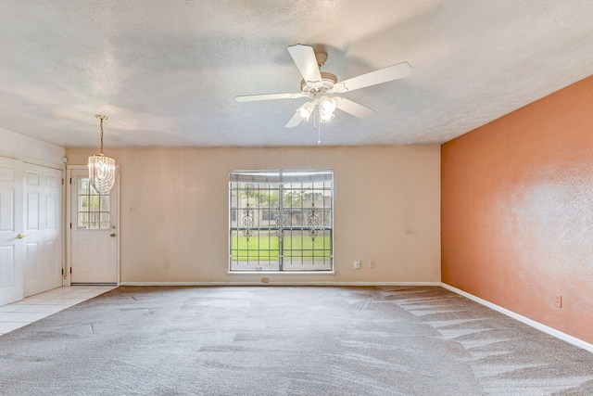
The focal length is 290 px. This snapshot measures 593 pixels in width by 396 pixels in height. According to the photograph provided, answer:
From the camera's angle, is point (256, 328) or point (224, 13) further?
point (256, 328)

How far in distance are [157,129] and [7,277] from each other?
296cm

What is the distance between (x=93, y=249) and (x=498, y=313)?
244 inches

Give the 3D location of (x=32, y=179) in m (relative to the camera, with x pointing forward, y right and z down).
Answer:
(4.54, -4.06, -0.29)

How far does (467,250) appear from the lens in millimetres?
4352

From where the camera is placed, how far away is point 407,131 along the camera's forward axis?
424cm

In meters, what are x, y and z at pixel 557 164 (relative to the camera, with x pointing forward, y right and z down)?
(2.91, 2.57, -0.33)

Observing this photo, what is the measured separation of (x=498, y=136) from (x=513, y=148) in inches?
12.8

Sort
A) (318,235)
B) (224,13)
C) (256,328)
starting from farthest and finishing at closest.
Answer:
(318,235), (256,328), (224,13)

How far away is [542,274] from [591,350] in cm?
72

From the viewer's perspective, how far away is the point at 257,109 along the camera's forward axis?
3.27m

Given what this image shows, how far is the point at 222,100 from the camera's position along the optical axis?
9.80ft

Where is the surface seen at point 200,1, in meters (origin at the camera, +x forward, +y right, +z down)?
(1.58, -0.51, -1.05)

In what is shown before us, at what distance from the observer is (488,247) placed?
390 cm

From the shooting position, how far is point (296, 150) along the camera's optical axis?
520 cm

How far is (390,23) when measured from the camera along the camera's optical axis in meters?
1.78

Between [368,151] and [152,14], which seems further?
[368,151]

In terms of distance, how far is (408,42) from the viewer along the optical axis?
1.97m

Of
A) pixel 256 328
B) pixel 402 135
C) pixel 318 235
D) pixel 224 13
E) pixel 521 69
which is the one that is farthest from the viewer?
pixel 318 235

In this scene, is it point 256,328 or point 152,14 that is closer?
point 152,14

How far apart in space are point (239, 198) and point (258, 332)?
281cm

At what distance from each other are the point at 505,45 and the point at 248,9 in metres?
1.76

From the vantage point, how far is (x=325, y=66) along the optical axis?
2.29 metres
